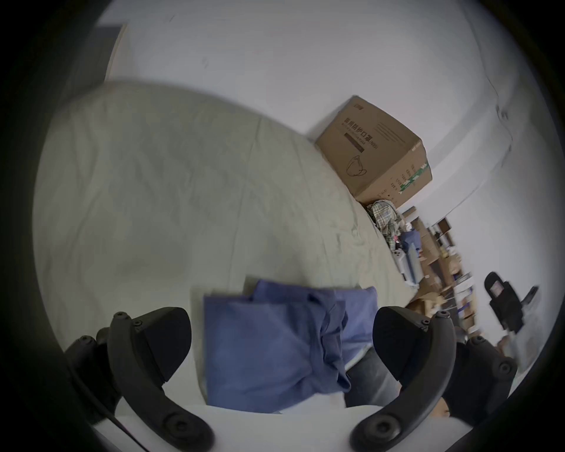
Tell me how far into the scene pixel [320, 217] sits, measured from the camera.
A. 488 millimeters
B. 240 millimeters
A. 488 millimeters
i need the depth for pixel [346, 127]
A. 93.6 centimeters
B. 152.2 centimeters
A. 93.6 centimeters
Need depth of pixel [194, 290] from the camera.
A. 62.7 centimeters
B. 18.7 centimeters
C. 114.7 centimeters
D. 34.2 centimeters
B. 18.7 centimeters
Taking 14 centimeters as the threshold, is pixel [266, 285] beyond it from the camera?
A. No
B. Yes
B. Yes
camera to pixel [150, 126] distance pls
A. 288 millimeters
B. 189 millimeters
A. 288 millimeters
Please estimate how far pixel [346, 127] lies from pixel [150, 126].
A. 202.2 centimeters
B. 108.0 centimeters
B. 108.0 centimeters
